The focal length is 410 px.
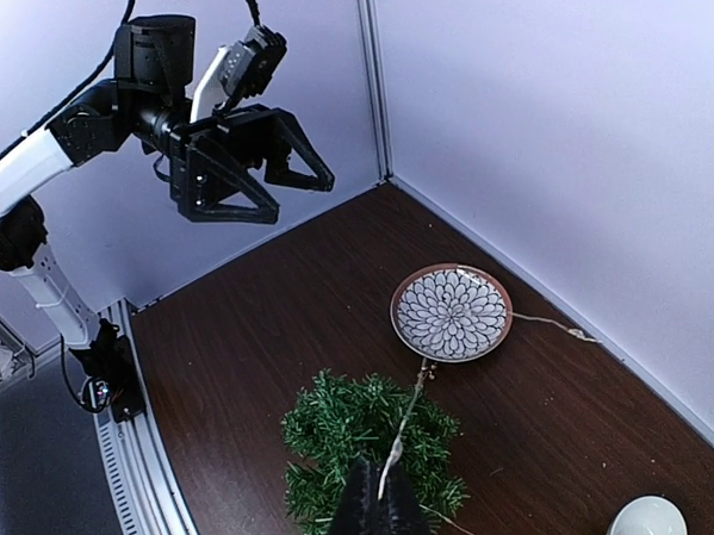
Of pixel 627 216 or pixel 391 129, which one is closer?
pixel 627 216

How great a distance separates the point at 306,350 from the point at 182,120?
472 millimetres

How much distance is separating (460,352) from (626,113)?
0.44 meters

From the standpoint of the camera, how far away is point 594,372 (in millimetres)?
572

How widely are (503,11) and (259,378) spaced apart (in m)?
0.71

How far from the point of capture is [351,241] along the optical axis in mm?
866

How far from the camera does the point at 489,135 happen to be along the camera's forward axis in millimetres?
668

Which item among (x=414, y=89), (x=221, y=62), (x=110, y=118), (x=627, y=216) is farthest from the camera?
(x=414, y=89)

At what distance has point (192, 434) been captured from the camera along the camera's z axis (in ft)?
1.95

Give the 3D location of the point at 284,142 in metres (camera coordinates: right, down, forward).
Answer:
(-0.062, -0.105, 0.326)

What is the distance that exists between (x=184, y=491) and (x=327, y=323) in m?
0.38

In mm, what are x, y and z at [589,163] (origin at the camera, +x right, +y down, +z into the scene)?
(339, -153, 512)

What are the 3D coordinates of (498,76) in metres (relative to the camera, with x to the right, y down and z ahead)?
(0.228, -0.310, 0.579)

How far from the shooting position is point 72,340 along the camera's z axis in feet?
1.79

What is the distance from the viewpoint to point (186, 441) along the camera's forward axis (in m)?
0.58

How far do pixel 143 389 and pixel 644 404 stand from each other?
87.7cm

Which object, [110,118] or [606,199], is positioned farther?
[606,199]

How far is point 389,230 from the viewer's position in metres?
0.87

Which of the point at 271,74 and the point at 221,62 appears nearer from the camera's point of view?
the point at 221,62

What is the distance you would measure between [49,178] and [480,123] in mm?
664

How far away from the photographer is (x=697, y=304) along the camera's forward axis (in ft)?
1.40

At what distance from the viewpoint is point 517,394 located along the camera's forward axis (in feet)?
1.88

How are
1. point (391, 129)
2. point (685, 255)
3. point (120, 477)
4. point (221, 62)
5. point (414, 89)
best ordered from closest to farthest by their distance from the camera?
1. point (221, 62)
2. point (685, 255)
3. point (120, 477)
4. point (414, 89)
5. point (391, 129)
